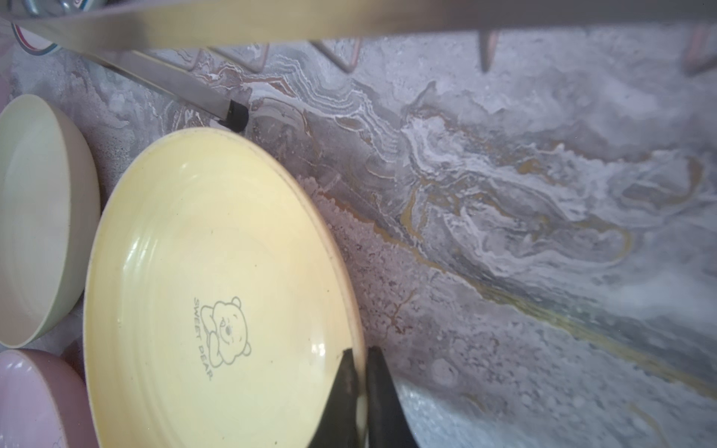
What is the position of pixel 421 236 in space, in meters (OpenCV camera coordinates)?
(0.028, 0.007, 0.111)

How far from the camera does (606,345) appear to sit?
0.086 meters

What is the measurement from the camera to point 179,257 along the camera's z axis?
0.510 feet

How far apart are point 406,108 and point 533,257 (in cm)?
7.9

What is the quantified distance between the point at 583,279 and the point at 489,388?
5.2cm

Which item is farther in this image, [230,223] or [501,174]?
[230,223]

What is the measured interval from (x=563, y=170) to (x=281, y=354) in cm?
14.1

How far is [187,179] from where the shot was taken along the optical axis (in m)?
0.140

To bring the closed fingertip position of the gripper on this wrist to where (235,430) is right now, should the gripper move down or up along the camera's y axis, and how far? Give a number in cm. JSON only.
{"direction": "down", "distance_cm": 5.4}

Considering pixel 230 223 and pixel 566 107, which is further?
pixel 230 223

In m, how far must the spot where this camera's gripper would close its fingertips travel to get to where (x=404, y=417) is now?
0.034

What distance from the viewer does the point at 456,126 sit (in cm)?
10.7

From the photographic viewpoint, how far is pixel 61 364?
20.1 centimetres

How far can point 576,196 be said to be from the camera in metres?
0.091

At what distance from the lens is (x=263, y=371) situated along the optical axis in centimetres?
12.8

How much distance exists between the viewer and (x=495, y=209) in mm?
101

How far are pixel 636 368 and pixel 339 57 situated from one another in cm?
16.8

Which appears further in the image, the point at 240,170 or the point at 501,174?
the point at 240,170

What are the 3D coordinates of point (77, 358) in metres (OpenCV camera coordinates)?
(-0.247, 0.113, 0.220)

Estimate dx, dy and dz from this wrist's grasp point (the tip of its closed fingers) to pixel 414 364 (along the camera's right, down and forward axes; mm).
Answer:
(24, 8, 15)

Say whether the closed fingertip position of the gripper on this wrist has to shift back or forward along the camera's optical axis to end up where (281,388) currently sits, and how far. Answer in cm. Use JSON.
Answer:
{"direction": "forward", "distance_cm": 2.8}

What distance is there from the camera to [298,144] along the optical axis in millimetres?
138

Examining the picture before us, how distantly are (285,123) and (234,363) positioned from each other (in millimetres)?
127

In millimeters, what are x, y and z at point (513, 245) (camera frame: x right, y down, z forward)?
(60, 9, 98)

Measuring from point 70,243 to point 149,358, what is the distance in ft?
0.330
